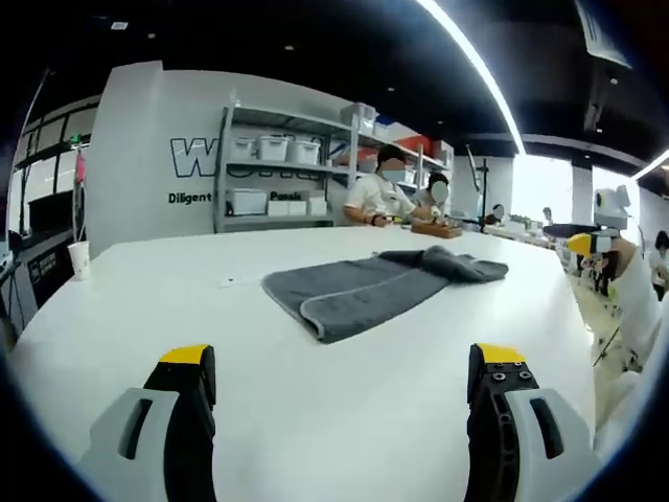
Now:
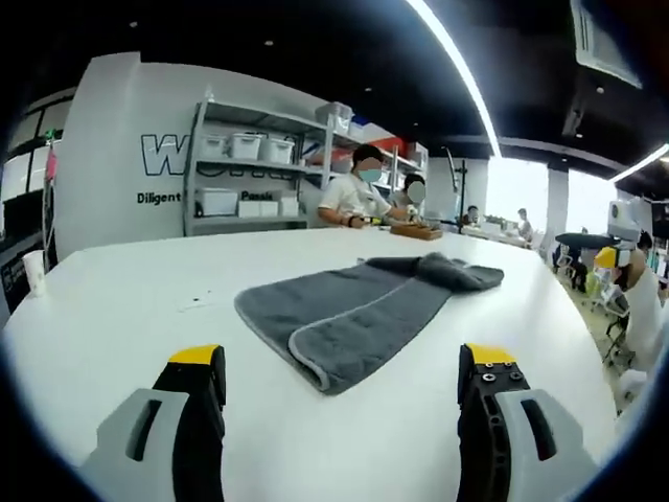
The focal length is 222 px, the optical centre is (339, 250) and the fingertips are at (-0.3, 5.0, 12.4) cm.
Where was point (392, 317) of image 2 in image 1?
[387, 296]
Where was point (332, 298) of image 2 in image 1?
[341, 281]
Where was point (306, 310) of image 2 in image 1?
[318, 288]
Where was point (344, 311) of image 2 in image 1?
[348, 290]
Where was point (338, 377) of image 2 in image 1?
[333, 330]
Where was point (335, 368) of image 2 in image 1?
[332, 324]
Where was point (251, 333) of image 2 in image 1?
[272, 301]
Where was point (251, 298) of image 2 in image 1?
[275, 279]
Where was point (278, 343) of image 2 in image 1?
[292, 308]
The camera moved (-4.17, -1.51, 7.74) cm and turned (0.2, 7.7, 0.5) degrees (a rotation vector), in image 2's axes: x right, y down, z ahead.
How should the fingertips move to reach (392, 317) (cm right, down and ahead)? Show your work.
Match in image 1: (387, 296)
Lens distortion: small
Corrected for the turn = (387, 296) rotated by (-0.2, -7.7, -0.5) degrees = (357, 296)
Parallax in x = 357 − 392 = -35 px
Pixels from centre = 357 − 339 = 18 px
Depth = (focal length × move right − pixels from centre × move ahead) / parallax = (222 × (-4.17) − 18 × 7.74) / (-35) = (-925.74 − 139.32) / (-35) = -1065.06 / (-35) = 30.4 cm
Right of the camera ≈ 7.7 cm
Down from the camera ≈ 9.6 cm
Offset = (right, down, depth) − fingertips = (7.7, 9.6, 30.4) − (-0.3, 5.0, 12.4) = (8.0, 4.6, 18.0) cm
Between the fingers? no
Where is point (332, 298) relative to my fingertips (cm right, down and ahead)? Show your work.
Match in image 1: (341, 281)
Lens distortion: small
Corrected for the turn = (341, 281) rotated by (-0.2, -7.7, -0.5) degrees = (311, 282)
Parallax in x = 311 − 332 = -21 px
Pixels from centre = 311 − 339 = -28 px
Depth = (focal length × move right − pixels from centre × move ahead) / parallax = (222 × (-4.17) − (-28) × 7.74) / (-21) = (-925.74 − (-216.72)) / (-21) = -709.02 / (-21) = 33.8 cm
Right of the camera = (x − centre x) × depth / focal length = (332 − 339) × 33.8 / 222 = -1.1 cm
Down from the camera = (y − centre y) × depth / focal length = (298 − 250) × 33.8 / 222 = 7.3 cm
Offset = (right, down, depth) − fingertips = (-1.1, 7.3, 33.8) − (-0.3, 5.0, 12.4) = (-0.8, 2.3, 21.4) cm
Between the fingers? no
